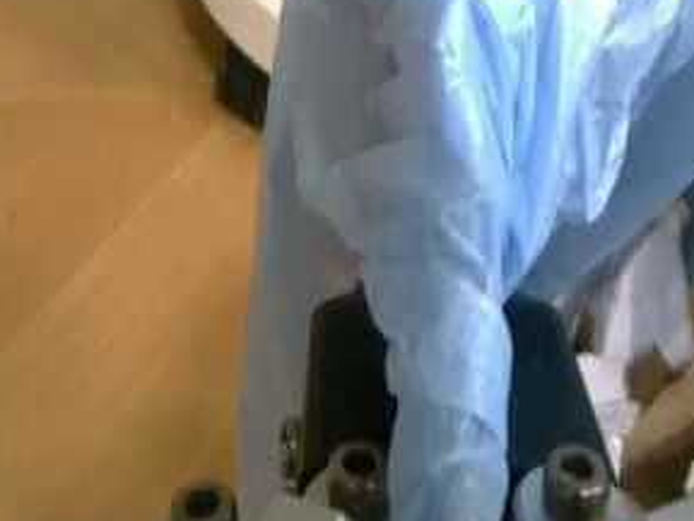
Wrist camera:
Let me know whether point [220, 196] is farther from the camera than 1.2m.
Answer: No.
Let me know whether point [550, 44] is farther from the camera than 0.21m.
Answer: No.
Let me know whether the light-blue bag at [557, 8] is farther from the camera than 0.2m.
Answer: No.
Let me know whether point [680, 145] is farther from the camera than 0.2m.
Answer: No.
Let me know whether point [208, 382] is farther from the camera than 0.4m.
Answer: Yes.
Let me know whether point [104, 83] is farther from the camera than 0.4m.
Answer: Yes.
